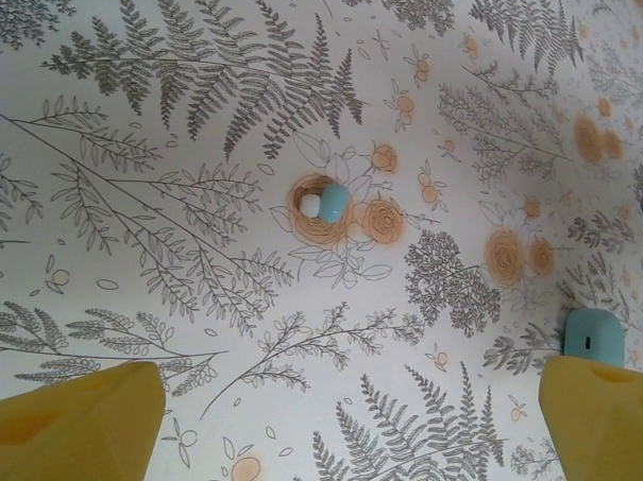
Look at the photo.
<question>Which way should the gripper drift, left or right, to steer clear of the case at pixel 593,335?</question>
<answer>Left.</answer>
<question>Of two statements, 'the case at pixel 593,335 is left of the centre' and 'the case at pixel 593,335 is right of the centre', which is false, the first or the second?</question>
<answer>The first.</answer>
